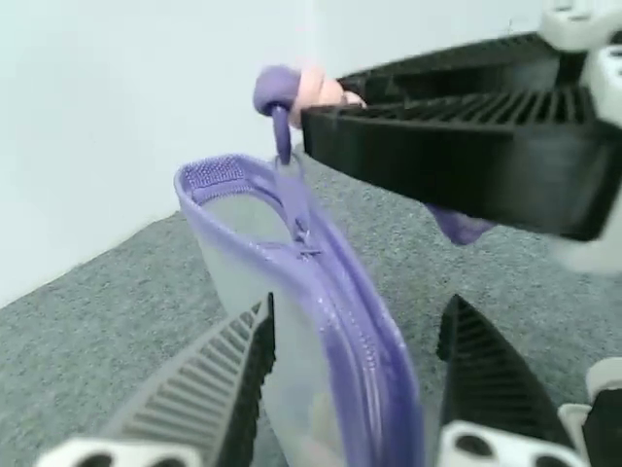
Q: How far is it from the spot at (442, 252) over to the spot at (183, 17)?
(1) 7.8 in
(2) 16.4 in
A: 2
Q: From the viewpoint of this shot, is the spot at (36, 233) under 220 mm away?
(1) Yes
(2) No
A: 2
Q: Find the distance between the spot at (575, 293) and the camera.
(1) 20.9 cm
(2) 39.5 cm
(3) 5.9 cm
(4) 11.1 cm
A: 2
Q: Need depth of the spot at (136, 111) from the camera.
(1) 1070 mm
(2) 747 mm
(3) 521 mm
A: 3
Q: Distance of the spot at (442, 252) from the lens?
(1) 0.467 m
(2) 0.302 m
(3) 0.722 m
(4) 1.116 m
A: 1
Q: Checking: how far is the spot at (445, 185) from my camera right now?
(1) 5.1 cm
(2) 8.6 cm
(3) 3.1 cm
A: 2
